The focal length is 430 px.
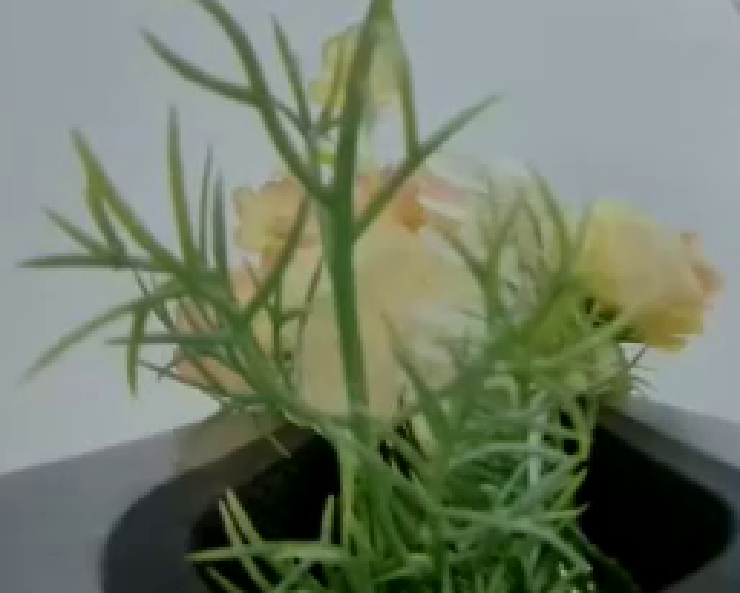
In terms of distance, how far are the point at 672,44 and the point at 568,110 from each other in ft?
1.039

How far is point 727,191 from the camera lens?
0.483 metres

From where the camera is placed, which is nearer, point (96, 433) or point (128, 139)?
point (96, 433)

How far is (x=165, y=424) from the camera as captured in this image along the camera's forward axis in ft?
1.310

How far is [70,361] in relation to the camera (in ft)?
1.329

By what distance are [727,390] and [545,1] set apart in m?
0.630

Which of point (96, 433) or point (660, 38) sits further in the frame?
point (660, 38)

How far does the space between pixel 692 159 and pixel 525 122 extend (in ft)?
0.886

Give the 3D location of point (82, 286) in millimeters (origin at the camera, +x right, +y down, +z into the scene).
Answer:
(-290, 2, 420)

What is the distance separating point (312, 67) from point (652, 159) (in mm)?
475

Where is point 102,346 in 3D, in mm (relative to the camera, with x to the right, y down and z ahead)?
(-256, 57, 410)

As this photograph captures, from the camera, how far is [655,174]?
1.578 feet

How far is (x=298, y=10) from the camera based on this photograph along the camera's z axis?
0.510 metres

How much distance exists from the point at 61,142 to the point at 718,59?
104.3 centimetres

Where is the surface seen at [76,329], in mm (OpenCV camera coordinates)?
(-288, 44, 412)

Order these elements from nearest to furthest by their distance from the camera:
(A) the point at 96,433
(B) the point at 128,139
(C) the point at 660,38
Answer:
1. (A) the point at 96,433
2. (B) the point at 128,139
3. (C) the point at 660,38

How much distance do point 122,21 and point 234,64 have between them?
0.195 m

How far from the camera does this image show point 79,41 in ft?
1.580

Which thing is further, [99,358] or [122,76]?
[122,76]

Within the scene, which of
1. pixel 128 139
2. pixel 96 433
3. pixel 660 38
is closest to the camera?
pixel 96 433

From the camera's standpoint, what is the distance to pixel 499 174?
45.0 cm

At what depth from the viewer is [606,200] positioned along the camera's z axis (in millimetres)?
469

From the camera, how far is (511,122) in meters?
0.487
